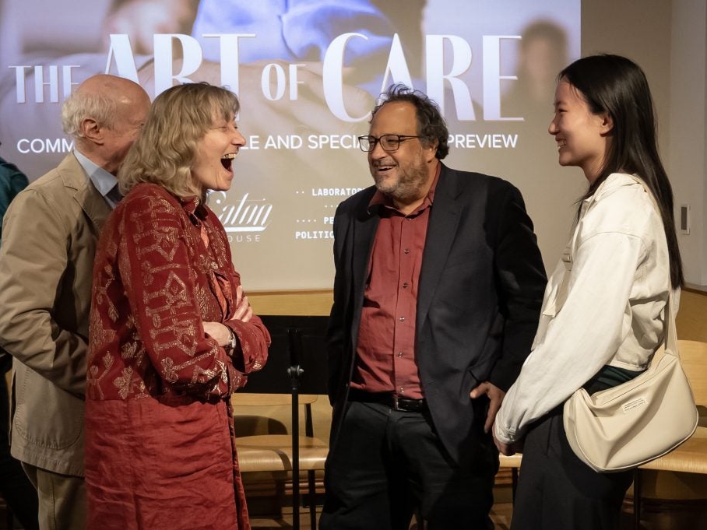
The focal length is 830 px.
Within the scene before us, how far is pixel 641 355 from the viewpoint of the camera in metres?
1.90

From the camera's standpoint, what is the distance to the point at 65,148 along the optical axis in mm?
4079

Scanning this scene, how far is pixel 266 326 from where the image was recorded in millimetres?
3175

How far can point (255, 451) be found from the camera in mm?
3626

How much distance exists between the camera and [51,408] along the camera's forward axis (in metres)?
2.14

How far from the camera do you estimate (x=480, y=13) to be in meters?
4.22

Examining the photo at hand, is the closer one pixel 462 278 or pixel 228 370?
pixel 228 370

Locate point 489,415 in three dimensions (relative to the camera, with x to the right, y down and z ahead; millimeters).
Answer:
(389, 433, 2382)

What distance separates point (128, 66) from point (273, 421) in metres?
1.96

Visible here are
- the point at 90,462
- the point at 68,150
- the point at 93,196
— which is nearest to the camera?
the point at 90,462

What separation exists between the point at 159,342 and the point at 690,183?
133 inches

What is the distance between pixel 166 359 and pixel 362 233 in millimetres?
1057

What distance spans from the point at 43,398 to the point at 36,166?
223 cm

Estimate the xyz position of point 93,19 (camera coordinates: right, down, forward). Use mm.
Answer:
(-1288, -1217, 4067)

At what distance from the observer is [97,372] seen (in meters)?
1.79

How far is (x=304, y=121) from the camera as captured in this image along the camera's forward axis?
421 cm

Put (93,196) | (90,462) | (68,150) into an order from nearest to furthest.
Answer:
(90,462), (93,196), (68,150)

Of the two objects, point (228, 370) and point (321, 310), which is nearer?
point (228, 370)

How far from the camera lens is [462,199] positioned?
254cm

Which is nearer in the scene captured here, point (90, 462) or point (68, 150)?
point (90, 462)

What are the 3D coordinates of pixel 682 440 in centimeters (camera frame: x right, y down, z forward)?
(74, 39, 187)

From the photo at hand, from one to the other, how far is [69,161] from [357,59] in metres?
2.24

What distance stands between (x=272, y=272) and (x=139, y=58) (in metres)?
1.26
